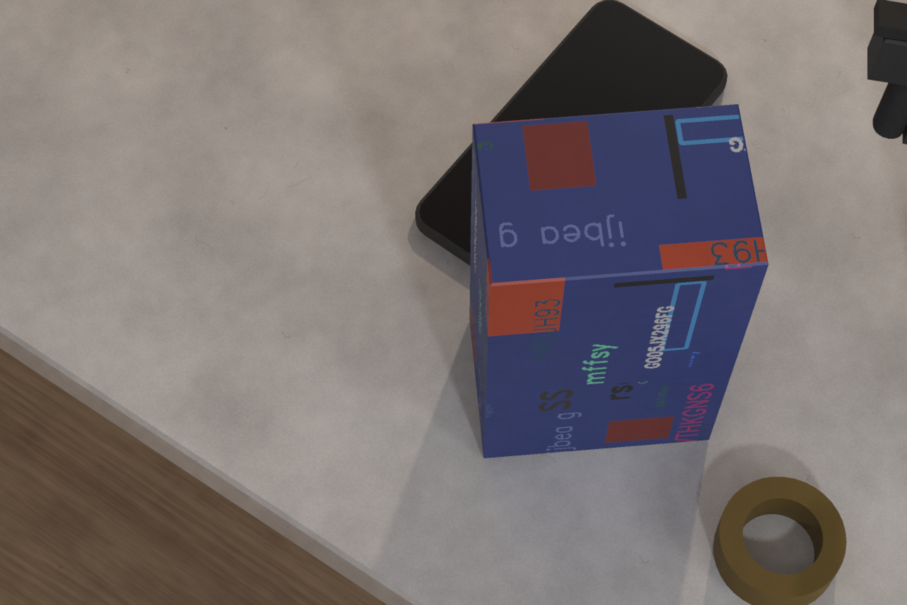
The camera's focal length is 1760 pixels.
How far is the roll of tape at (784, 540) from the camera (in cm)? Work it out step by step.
Actual size ≈ 5.3 cm
Edge pixels: (713, 540), (846, 540)
Apparent size = 846 - 713 = 133 px
Depth = focal length * actual size / apparent size = 1760 * 5.3 / 133 = 70.1 cm
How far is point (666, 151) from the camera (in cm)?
62.0
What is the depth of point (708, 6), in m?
0.843
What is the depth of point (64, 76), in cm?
82.5
